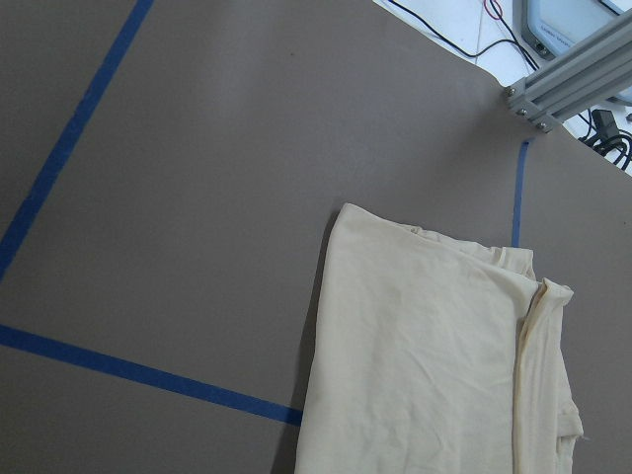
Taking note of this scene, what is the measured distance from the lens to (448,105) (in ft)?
1.56

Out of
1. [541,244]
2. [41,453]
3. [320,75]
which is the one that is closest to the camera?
[41,453]

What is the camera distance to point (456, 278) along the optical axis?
1.367ft

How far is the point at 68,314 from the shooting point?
270mm

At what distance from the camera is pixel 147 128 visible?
323 millimetres

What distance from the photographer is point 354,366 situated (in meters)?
0.34

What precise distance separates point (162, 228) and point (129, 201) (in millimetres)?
27

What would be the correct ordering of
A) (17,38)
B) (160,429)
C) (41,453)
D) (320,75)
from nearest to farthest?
(41,453) → (160,429) → (17,38) → (320,75)

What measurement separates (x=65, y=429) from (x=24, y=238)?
112 mm

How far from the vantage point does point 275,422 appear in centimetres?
30.9

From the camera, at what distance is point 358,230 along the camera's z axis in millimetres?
380

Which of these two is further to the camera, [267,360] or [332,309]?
[332,309]

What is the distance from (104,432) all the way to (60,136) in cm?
18.5

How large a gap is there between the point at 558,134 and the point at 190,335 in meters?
0.49

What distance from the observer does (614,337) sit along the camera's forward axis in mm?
500

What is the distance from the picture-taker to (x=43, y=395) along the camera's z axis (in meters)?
0.26

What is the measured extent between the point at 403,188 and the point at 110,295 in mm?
259

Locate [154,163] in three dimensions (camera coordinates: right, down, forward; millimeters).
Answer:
(-112, -53, 319)

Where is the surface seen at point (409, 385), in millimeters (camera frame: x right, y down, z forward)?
(73, 115, 363)

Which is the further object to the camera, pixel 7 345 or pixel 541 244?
pixel 541 244

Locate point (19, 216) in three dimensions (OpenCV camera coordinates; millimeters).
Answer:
(-176, -14, 272)

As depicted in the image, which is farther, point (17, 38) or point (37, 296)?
point (17, 38)

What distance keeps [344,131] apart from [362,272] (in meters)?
0.13
